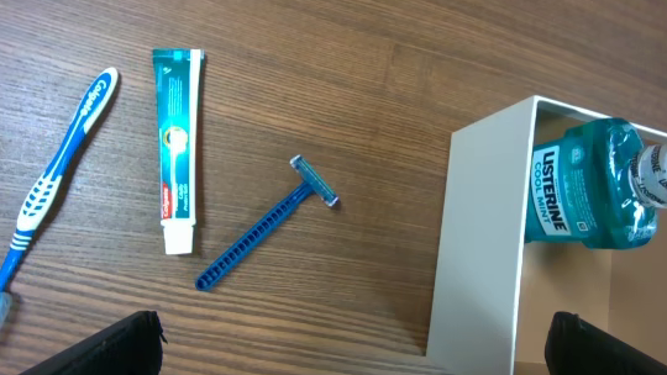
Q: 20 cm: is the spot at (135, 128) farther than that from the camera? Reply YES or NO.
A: YES
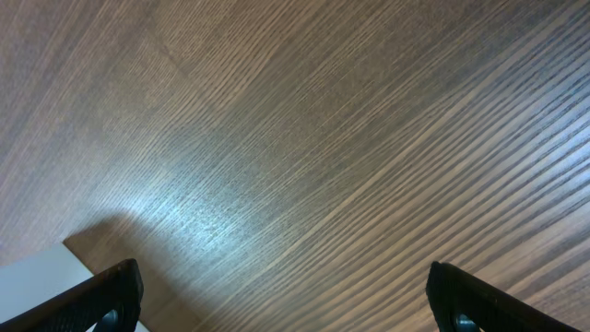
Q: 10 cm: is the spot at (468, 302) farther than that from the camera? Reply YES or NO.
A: NO
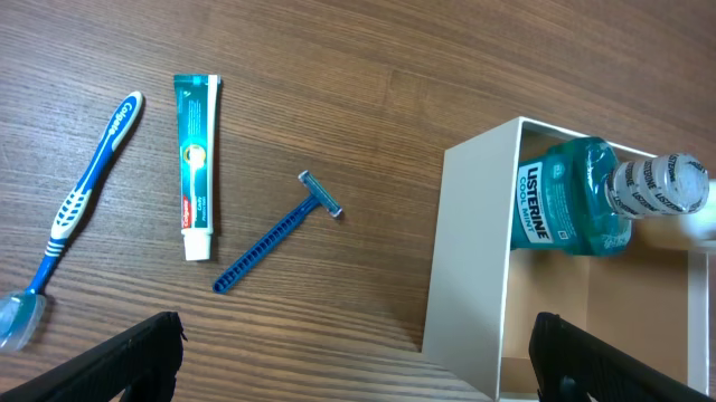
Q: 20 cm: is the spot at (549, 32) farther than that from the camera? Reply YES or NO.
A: YES
